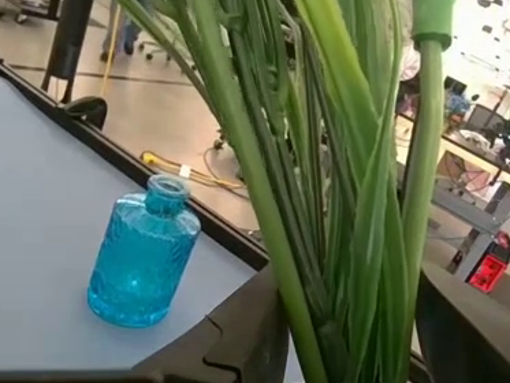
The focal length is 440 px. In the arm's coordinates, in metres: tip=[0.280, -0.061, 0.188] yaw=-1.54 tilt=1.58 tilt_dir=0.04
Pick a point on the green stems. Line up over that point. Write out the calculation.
Green stems: at (341, 205)
Spot straight below the gripper: below the picture
Error right in the picture ≈ -0.013 m
Error up in the picture ≈ -0.010 m, after correcting for the viewing angle (in raw pixels, the point is above the landing spot)
Picture right, in the arm's axes = (cos(yaw), sin(yaw)) = (cos(-1.54), sin(-1.54)) = (0.031, -1.000)
Picture up, in the arm's axes = (-sin(yaw), cos(yaw)) = (1.000, 0.031)
Move = error right × picture right + error up × picture up = -0.013 × (0.031, -1.000) + (-0.010) × (1.000, 0.031) = (-0.010, 0.013) m
Goal = tip + move = (0.280, -0.061) + (-0.010, 0.013) = (0.270, -0.048) m
Length of the move = √((-0.010)² + 0.013²) = 0.016 m
Lined up before moving (within 0.02 m)? 0.016 < 0.02, so yes
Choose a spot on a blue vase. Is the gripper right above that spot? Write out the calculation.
Blue vase: at (142, 253)
Spot straight below the gripper: below the picture
Error right in the picture ≈ -0.087 m
Error up in the picture ≈ 0.182 m
Picture right, in the arm's axes = (cos(yaw), sin(yaw)) = (cos(-1.54), sin(-1.54)) = (0.031, -1.000)
Picture up, in the arm's axes = (-sin(yaw), cos(yaw)) = (1.000, 0.031)
Move = error right × picture right + error up × picture up = -0.087 × (0.031, -1.000) + 0.182 × (1.000, 0.031) = (0.179, 0.093) m
Goal = tip + move = (0.280, -0.061) + (0.179, 0.093) = (0.459, 0.032) m
Length of the move = √(0.179² + 0.093²) = 0.202 m
Lined up (within 0.02 m)? 0.202 ≥ 0.02, so no
